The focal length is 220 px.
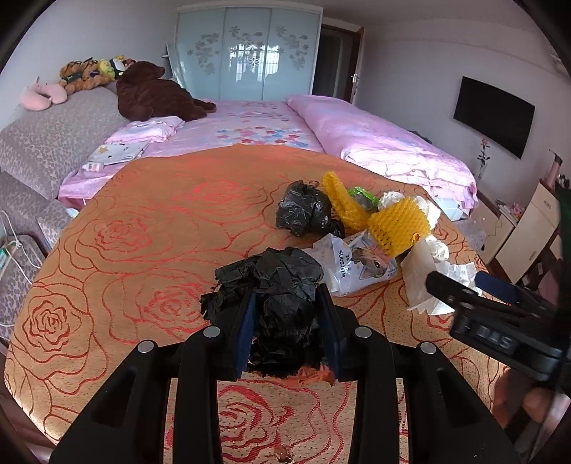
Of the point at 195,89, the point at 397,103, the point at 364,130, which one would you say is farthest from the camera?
the point at 195,89

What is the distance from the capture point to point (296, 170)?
1.163 feet

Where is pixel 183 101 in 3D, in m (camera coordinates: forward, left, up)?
(1.110, 0.654, 0.877)

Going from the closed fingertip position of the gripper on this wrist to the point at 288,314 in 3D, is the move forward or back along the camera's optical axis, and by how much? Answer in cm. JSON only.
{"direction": "back", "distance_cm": 3.4}

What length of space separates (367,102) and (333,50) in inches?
44.81

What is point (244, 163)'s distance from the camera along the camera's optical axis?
0.354 metres

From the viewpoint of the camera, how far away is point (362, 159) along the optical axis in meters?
0.649

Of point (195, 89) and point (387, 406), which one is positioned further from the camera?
point (195, 89)

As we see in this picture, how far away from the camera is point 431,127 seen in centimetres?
192.6

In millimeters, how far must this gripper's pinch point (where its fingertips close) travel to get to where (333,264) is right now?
52

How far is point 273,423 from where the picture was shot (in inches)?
3.89

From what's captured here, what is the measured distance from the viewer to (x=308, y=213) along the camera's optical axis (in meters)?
0.198

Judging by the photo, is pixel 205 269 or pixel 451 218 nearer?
pixel 205 269

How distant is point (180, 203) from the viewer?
0.815 feet

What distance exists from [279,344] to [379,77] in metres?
4.026

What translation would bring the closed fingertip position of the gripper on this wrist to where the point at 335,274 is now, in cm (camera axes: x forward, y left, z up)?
(3.2, -3.8, 0.7)

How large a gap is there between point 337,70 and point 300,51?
2.481ft

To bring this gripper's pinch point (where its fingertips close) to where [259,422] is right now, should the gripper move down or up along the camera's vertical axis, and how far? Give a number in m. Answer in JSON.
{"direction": "down", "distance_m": 0.077}

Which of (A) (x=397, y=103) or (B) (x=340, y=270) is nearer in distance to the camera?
(B) (x=340, y=270)

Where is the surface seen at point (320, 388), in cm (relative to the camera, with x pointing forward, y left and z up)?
(12.0, -2.3, -10.0)

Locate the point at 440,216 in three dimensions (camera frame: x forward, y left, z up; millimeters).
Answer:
(320, -276, 38)

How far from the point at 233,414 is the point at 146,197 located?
27.1 cm

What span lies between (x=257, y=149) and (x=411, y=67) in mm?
3100

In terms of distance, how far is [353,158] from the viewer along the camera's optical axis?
0.648 m

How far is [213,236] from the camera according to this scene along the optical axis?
8.45 inches

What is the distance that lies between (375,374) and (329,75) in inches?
161.79

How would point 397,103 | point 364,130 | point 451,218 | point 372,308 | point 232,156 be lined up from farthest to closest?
1. point 397,103
2. point 451,218
3. point 364,130
4. point 232,156
5. point 372,308
